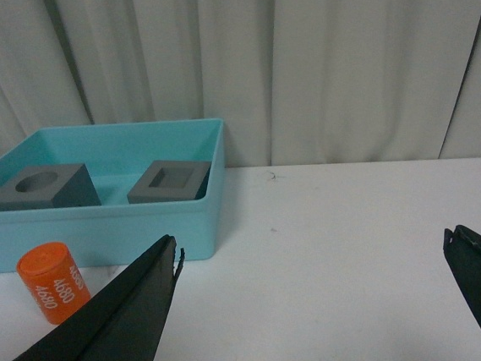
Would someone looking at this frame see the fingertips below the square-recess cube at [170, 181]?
yes
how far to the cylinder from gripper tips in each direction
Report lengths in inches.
left 8.9 inches, then down 7.3 inches, then forward 6.0 inches
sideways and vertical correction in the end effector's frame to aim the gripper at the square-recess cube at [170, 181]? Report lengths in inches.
left 5.9 inches, then down 7.4 inches
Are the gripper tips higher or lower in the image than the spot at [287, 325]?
higher
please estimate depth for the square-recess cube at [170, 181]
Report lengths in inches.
approx. 18.4 inches
